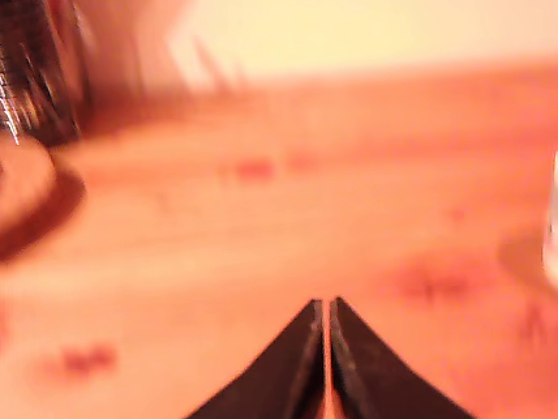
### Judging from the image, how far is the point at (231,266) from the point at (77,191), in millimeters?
192 mm.

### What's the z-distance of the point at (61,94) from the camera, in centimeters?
58.7 cm.

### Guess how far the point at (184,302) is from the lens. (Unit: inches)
17.4 in.

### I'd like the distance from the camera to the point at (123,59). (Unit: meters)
0.684 m.

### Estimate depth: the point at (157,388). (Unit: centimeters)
38.2 cm.

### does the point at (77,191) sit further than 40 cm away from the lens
Yep.

